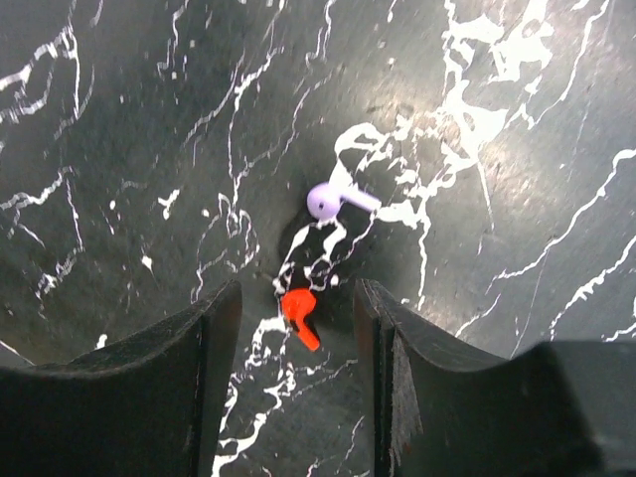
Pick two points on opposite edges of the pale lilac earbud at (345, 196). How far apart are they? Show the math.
Actual size ≈ 2.8 cm
Opposite edges: (307, 204), (367, 193)
Size in the image = sqrt((367 - 307)^2 + (204 - 193)^2) = 61 px
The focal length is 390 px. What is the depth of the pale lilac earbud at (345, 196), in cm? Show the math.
Depth = focal length * actual size / size in the image = 390 * 2.8 / 61 = 17.9 cm
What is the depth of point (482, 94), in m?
0.167
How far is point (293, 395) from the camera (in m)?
0.208
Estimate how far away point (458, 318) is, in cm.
18.8
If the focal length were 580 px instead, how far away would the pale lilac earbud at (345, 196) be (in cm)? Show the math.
Depth = focal length * actual size / size in the image = 580 * 2.8 / 61 = 26.6 cm
